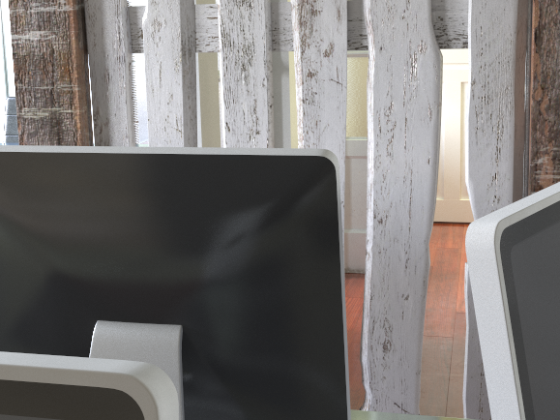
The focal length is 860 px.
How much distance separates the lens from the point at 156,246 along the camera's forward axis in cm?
97

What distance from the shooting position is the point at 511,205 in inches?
25.7

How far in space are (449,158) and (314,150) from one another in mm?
4683

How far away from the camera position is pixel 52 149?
3.25 ft

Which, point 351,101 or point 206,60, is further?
point 351,101

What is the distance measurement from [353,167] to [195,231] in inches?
140

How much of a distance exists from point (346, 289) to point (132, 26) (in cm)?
244

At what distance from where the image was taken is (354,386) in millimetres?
3220

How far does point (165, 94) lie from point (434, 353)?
6.07 ft

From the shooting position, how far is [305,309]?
3.20 ft

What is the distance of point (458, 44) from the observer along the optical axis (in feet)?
6.48

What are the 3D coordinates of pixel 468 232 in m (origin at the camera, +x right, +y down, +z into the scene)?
(0.13, 0.02, 0.60)

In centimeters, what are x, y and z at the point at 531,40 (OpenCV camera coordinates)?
(58, -39, 193)

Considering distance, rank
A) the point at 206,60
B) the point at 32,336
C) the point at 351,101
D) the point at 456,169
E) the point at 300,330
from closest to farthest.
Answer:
the point at 300,330 < the point at 32,336 < the point at 206,60 < the point at 351,101 < the point at 456,169

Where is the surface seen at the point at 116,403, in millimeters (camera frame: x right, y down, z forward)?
(-67, 79, 360)

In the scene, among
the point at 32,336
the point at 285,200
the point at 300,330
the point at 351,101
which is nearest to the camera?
the point at 285,200

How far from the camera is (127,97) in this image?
218 cm

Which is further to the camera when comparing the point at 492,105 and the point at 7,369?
the point at 492,105

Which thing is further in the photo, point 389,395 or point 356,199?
point 356,199

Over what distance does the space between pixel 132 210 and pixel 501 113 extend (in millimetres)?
1231

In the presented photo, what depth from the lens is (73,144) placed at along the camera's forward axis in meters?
2.19

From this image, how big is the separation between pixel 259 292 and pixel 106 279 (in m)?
0.18

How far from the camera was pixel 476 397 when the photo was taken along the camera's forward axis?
2.14 m
